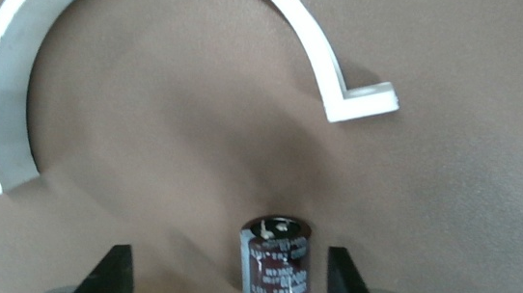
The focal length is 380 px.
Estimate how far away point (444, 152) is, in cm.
15.8
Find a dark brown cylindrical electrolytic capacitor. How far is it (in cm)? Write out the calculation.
Position in the image: (274, 240)
Edges: (243, 280), (308, 280)
Size in pixels = 308 - 243 = 65 px
Real size: about 2.7 cm
Distance = focal length * real size / size in pixels = 380 * 2.7 / 65 = 15.8 cm
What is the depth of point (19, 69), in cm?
17.2
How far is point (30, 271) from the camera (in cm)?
20.4
